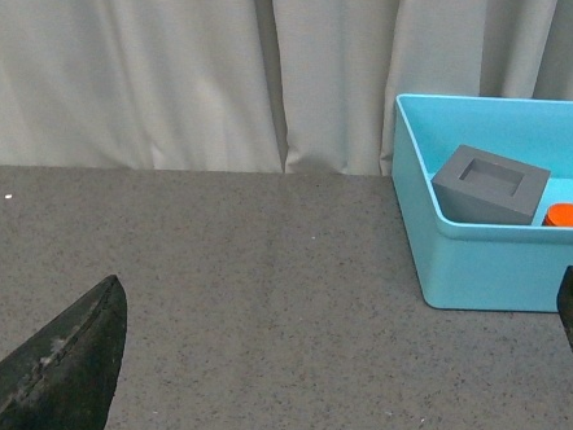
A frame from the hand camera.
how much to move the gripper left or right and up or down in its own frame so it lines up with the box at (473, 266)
Right 14.1 cm, down 19.2 cm.
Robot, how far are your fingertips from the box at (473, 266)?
34.7 cm.
